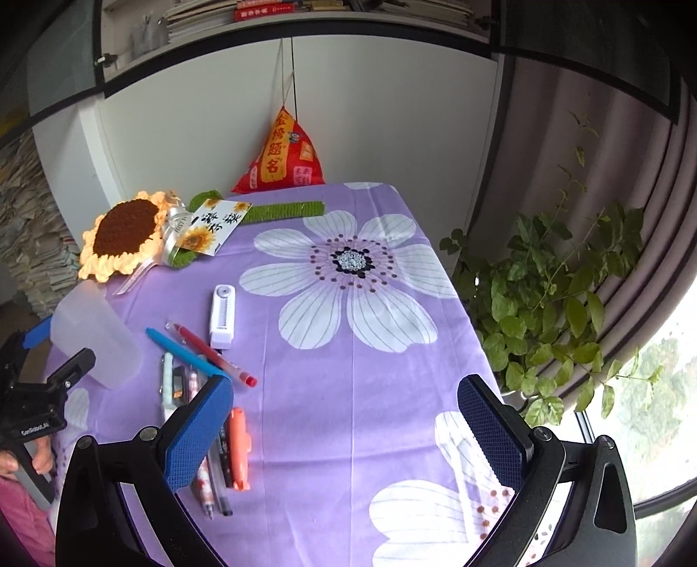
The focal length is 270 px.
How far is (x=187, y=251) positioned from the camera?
0.307 m

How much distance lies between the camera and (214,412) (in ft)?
0.295

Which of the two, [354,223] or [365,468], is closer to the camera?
[365,468]

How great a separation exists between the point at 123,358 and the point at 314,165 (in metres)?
0.455

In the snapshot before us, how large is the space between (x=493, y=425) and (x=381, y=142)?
685 millimetres

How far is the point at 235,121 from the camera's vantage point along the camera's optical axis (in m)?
0.492

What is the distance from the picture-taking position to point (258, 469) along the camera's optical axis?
16.9 cm

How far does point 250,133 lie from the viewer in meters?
0.525

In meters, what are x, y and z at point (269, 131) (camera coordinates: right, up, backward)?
(-0.182, 0.395, -0.531)

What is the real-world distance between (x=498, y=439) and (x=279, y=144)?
0.558 m

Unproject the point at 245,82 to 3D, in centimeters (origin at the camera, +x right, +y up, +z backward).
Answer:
(-22.5, 48.1, -42.4)

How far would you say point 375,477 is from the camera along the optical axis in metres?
0.167

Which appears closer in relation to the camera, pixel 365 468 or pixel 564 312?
pixel 365 468

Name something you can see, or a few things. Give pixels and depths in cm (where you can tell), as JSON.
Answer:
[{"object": "leafy plant", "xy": [557, 297], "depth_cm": 40.3}, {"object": "green wrapped stem", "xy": [283, 213], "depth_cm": 37.5}, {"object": "cup", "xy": [93, 331]}, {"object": "red pyramid pouch", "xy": [283, 157], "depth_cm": 46.4}]

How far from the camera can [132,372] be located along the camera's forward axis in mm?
213

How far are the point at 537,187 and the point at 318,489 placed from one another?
2.537ft

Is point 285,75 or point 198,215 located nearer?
point 198,215

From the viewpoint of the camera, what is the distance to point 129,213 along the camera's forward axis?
294mm
